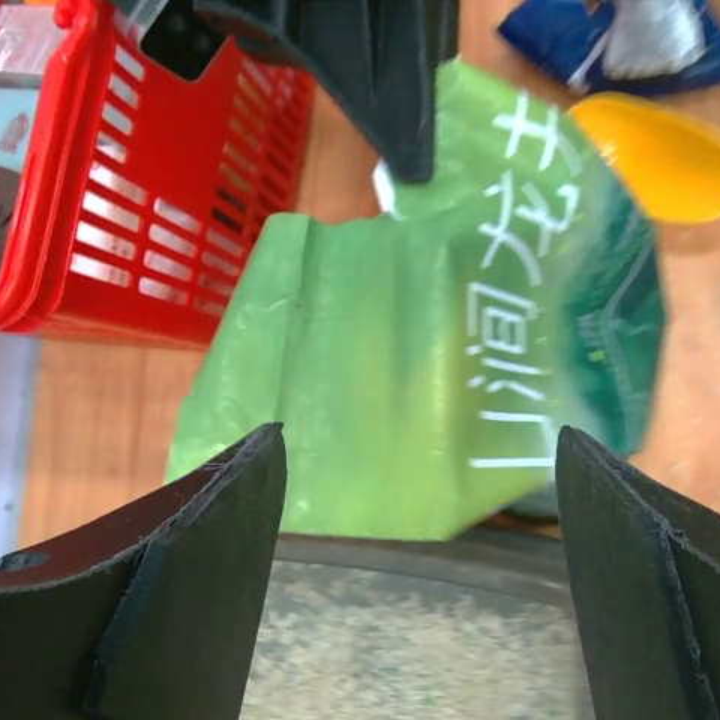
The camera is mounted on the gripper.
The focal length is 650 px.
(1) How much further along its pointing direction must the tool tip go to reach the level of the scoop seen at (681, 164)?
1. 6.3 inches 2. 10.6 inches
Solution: 2
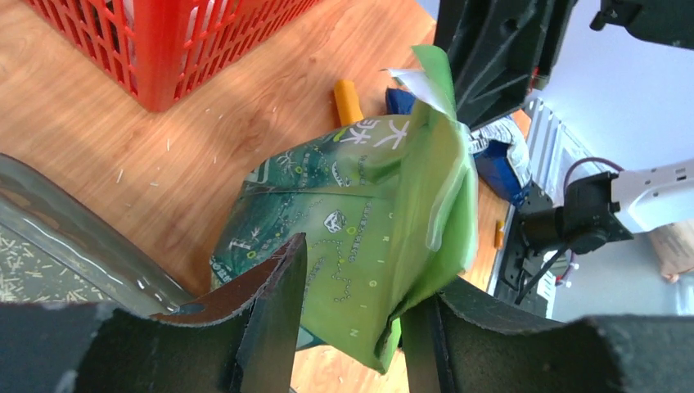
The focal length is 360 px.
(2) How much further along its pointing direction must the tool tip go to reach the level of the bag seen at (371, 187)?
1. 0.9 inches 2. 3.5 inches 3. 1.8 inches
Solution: 3
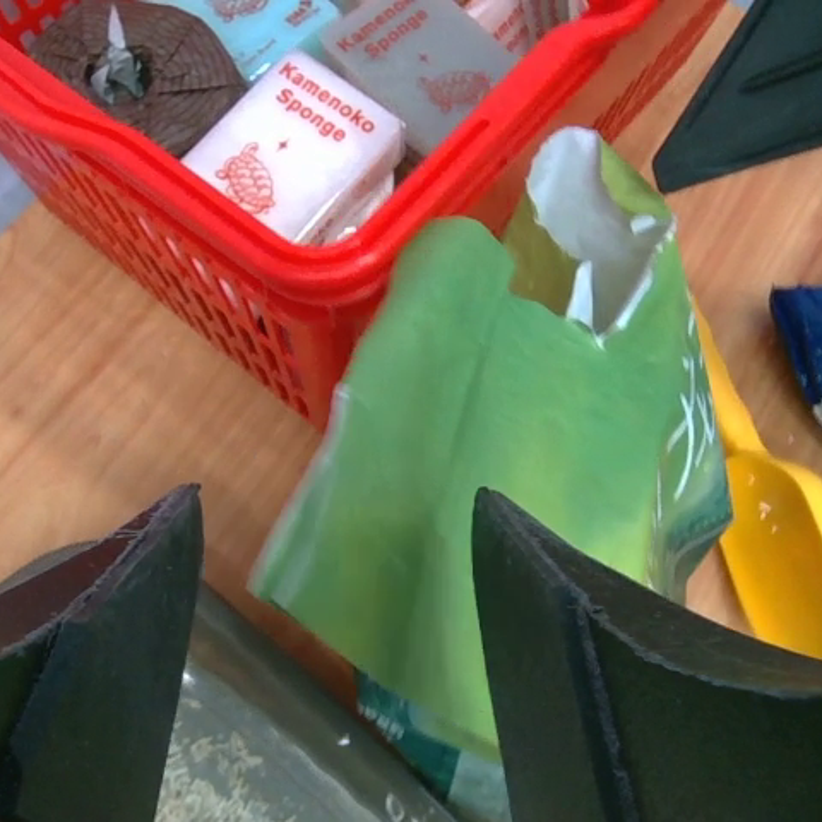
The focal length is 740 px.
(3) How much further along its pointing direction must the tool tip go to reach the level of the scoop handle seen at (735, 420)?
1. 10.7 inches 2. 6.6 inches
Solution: 2
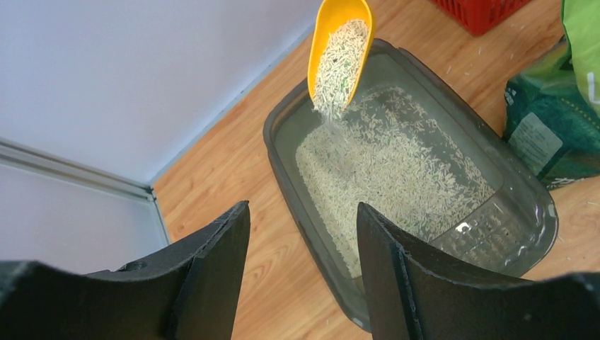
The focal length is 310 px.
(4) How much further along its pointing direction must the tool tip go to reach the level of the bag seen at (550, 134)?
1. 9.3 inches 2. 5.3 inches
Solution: 2
